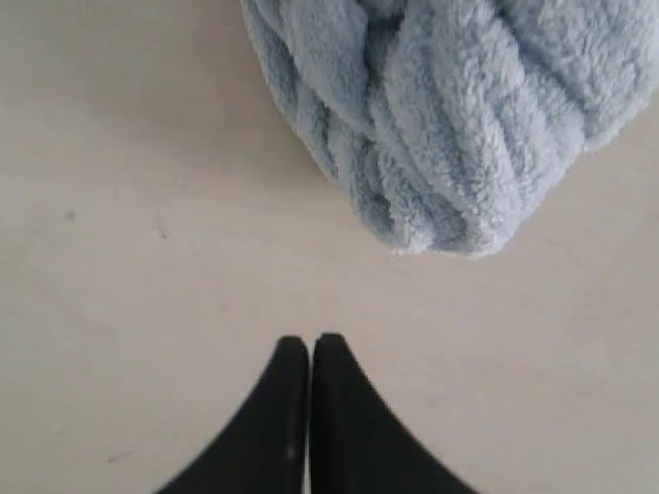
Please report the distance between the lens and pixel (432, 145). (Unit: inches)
6 in

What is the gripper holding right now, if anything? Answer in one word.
Nothing

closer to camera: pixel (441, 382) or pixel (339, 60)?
pixel (339, 60)

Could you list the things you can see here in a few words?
Fluffy blue-grey cloth, pale surface, dark gripper fingers

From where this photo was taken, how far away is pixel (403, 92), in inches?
6 in

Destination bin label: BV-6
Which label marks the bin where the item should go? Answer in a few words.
BV-6

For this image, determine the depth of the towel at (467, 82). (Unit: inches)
6 in

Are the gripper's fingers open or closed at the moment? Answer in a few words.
Closed, or very nearly

